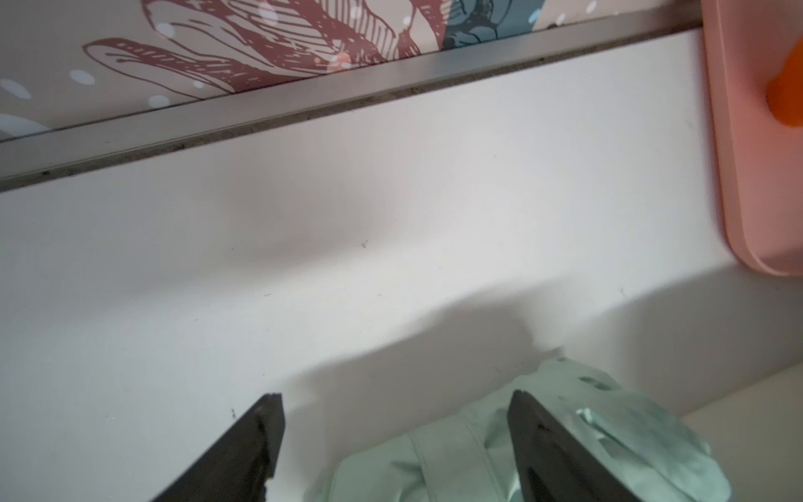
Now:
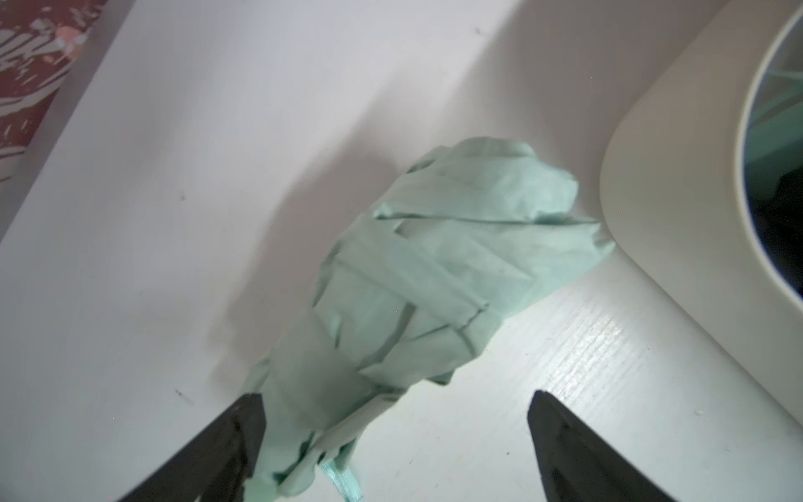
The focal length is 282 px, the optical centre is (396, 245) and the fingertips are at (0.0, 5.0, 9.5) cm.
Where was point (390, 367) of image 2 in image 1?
out of view
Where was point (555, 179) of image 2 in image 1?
[719, 475]
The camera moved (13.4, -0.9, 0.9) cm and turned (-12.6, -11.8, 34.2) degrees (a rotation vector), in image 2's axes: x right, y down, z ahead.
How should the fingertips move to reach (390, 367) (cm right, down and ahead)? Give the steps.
In image 1: out of view, so can't triangulate
Depth ≈ 9.8 cm
Right of the camera ≈ -0.2 cm
Down from the camera ≈ 4.0 cm
From the fingertips = (right, down, depth) - fingertips = (-0.2, 4.0, 9.8) - (0.0, 5.0, 9.5) = (-0.2, -1.0, 0.3) cm
Is that point where the fingertips would close? maybe
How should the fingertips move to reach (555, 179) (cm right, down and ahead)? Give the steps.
In image 1: (719, 475)
Lens distortion: small
Without the rotation = (719, 475) rotated by (12.6, 11.8, -34.2) degrees = (944, 167)
Shift in x = 944 - 555 = 389 px
Pixels from centre = 944 - 396 = 548 px
Depth = (focal length · move right - pixels from centre · move ahead) / shift = (282 · 13.4 - 548 · 0.9) / 389 = (3778.8 - 493.2) / 389 = 3285.6 / 389 = 8.4 cm
Right of the camera ≈ 4.8 cm
Down from the camera ≈ -1.8 cm
From the fingertips = (right, down, depth) - fingertips = (4.8, -1.8, 8.4) - (0.0, 5.0, 9.5) = (4.8, -6.8, -1.1) cm
Is that point where the fingertips would close? no
